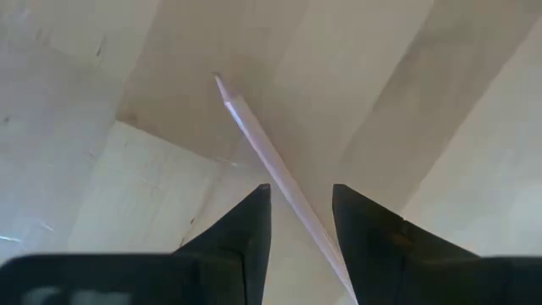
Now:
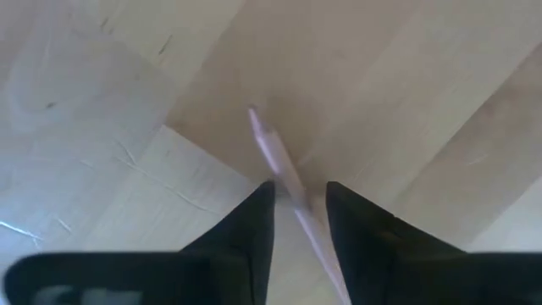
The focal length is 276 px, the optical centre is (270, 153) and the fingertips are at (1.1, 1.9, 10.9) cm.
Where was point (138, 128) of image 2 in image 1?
[94, 127]
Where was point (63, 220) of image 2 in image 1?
[45, 223]
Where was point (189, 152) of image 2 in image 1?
[146, 142]
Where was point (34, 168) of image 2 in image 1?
[7, 180]
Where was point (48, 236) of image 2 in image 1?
[32, 239]
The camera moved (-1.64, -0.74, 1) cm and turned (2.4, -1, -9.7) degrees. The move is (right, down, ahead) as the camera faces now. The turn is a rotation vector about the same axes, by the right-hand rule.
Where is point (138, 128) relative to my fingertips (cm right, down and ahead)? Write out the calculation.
Match in image 1: (94, 127)
Lens distortion: small
With the camera's turn undone = (94, 127) rotated by (-2.4, 1, 9.7) degrees = (107, 110)
Parallax in x = 107 - 138 = -31 px
Pixels from centre = 107 - 270 = -163 px
Depth = (focal length * move right - pixels from centre * move ahead) / parallax = (276 * (-1.64) - (-163) * 1) / (-31) = (-452.64 - (-163)) / (-31) = -289.64 / (-31) = 9.3 cm
Right of the camera = (x - centre x) * depth / focal length = (138 - 270) * 9.3 / 276 = -4.4 cm
Down from the camera = (y - centre y) * depth / focal length = (128 - 153) * 9.3 / 276 = -0.8 cm
Offset = (right, down, depth) - fingertips = (-4.4, -0.8, 9.3) - (1.1, 1.9, 10.9) = (-5.5, -2.7, -1.6) cm
Would the fingertips close on that exact spot? no
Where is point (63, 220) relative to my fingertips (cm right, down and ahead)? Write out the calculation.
Match in image 1: (45, 223)
Lens distortion: small
With the camera's turn undone = (45, 223) rotated by (-2.4, 1, 9.7) degrees = (42, 196)
Parallax in y = 196 - 220 = -24 px
Pixels from centre = 196 - 153 = 43 px
Depth = (focal length * move down - pixels from centre * move ahead) / parallax = (276 * (-0.74) - 43 * 1) / (-24) = (-204.24 - 43) / (-24) = -247.24 / (-24) = 10.3 cm
Right of the camera = (x - centre x) * depth / focal length = (63 - 270) * 10.3 / 276 = -7.7 cm
Down from the camera = (y - centre y) * depth / focal length = (220 - 153) * 10.3 / 276 = 2.5 cm
Offset = (right, down, depth) - fingertips = (-7.7, 2.5, 10.3) - (1.1, 1.9, 10.9) = (-8.8, 0.6, -0.6) cm
Would the fingertips close on that exact spot? no
